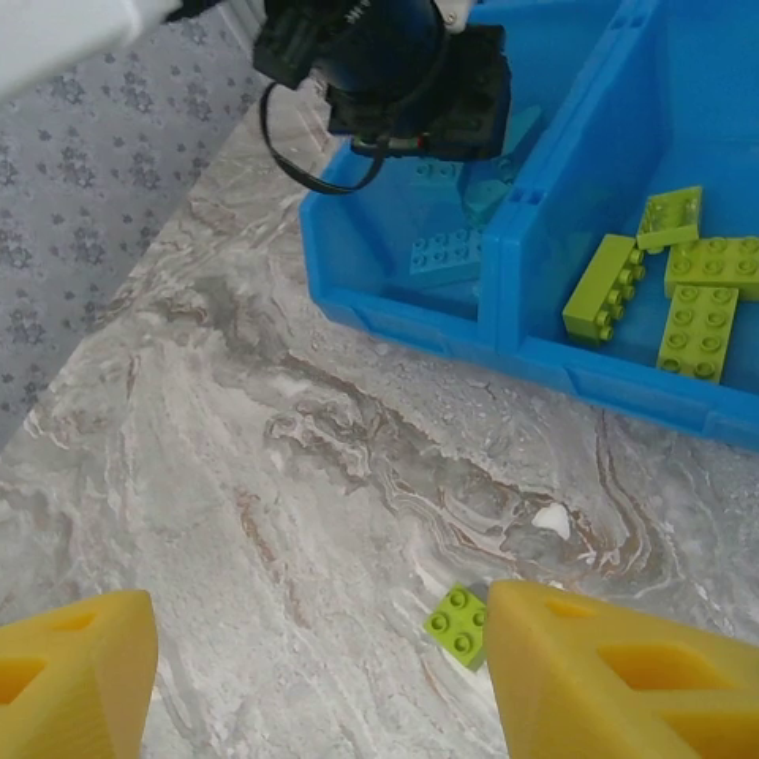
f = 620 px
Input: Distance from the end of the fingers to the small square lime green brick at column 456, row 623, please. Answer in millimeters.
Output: 265 mm.
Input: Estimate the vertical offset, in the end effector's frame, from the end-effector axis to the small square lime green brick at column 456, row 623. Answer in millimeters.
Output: Down by 186 mm.
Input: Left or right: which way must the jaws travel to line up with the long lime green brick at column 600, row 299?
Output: Right.
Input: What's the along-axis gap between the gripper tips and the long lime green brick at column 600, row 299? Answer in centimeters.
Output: 28.0 cm.
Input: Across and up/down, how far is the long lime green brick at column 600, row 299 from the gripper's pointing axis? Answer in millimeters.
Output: Right by 171 mm, then down by 40 mm.
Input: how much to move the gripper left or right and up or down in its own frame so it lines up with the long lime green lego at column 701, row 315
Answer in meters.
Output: Right by 0.218 m, then down by 0.041 m.
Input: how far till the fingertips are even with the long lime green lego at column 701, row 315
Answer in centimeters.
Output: 25.5 cm.
